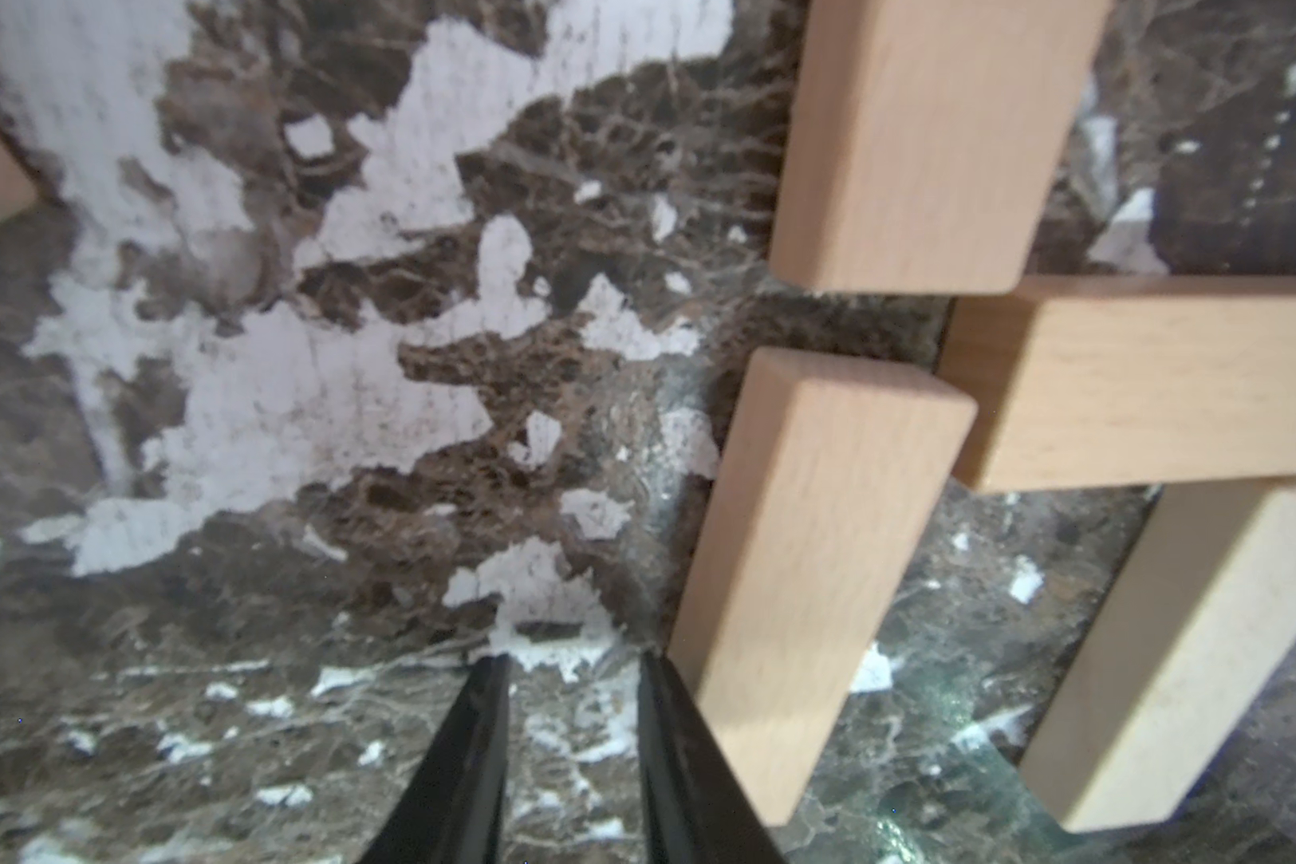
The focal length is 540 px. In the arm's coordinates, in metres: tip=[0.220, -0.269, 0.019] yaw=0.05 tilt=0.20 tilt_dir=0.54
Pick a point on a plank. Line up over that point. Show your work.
Plank: at (844, 430)
Spot straight below the gripper: (569, 651)
Error right in the image ~ 0.037 m
Error up in the image ~ 0.049 m
Image right, in the arm's axes = (cos(yaw), sin(yaw)) = (cos(0.05), sin(0.05)) = (0.999, 0.050)
Image up, in the arm's axes = (-sin(yaw), cos(yaw)) = (-0.050, 0.999)
Move = error right * image right + error up * image up = 0.037 * (0.999, 0.050) + 0.049 * (-0.050, 0.999) = (0.035, 0.051) m
New position = tip + move = (0.220, -0.269) + (0.035, 0.051) = (0.255, -0.218) m
Length of the move = sqrt(0.035**2 + 0.051**2) = 0.062 m
Lined up to begin with (within 0.02 m)? 0.062 >= 0.02, so no
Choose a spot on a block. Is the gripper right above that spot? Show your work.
Block: at (962, 1)
Spot straight below the gripper: (569, 651)
Error right in the image ~ 0.040 m
Error up in the image ~ 0.097 m
Image right, in the arm's axes = (cos(yaw), sin(yaw)) = (cos(0.05), sin(0.05)) = (0.999, 0.050)
Image up, in the arm's axes = (-sin(yaw), cos(yaw)) = (-0.050, 0.999)
Move = error right * image right + error up * image up = 0.040 * (0.999, 0.050) + 0.097 * (-0.050, 0.999) = (0.035, 0.099) m
New position = tip + move = (0.220, -0.269) + (0.035, 0.099) = (0.255, -0.170) m
Length of the move = sqrt(0.035**2 + 0.099**2) = 0.105 m
Lined up (within 0.02 m)? 0.105 >= 0.02, so no
